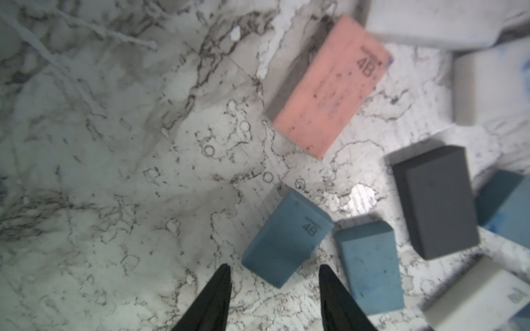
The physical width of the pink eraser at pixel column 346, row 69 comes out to 0.9 inches.
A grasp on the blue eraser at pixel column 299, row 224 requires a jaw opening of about 1.0 inches.
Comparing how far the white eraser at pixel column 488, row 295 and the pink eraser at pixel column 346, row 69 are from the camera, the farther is the white eraser.
